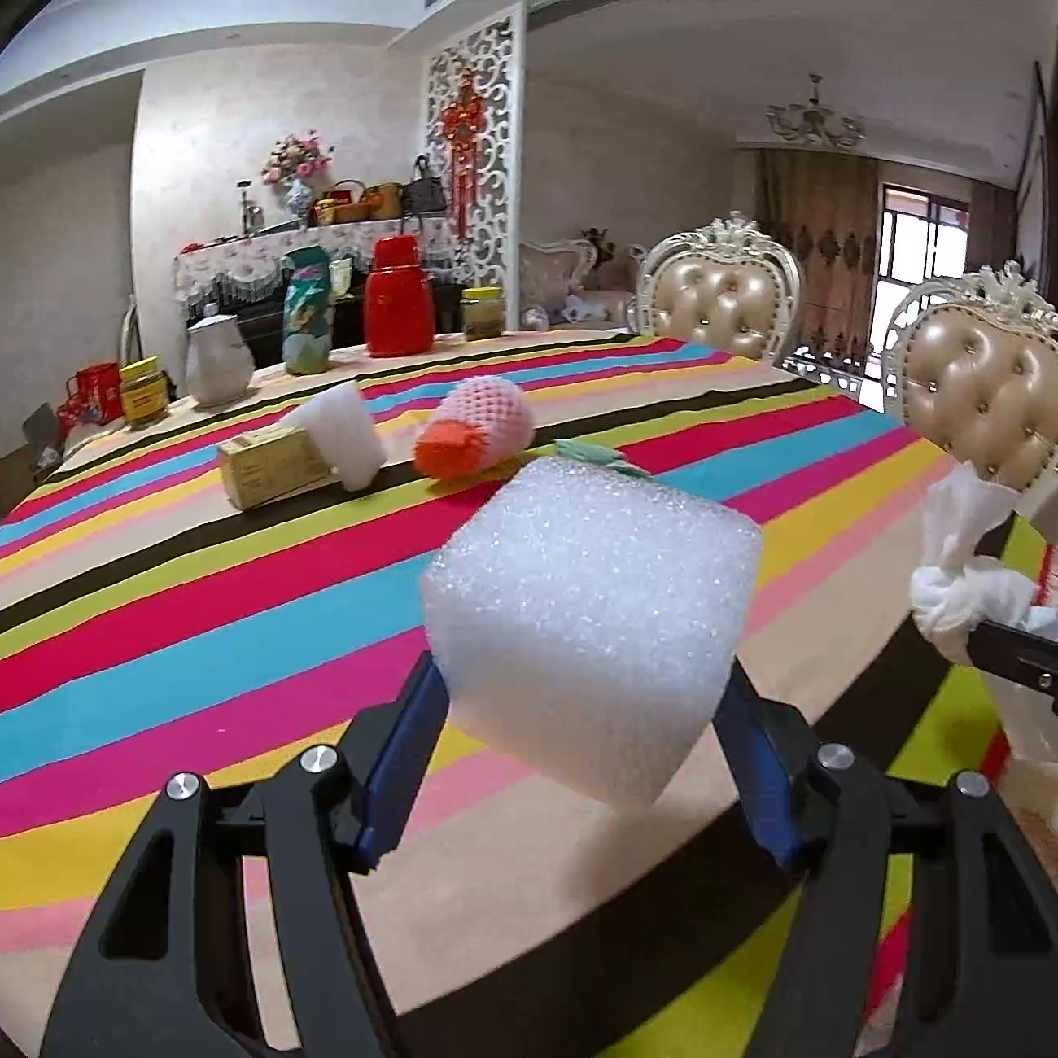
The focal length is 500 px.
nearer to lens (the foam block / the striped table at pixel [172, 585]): The foam block
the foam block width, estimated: 0.06 meters
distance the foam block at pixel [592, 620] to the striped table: 0.34 meters
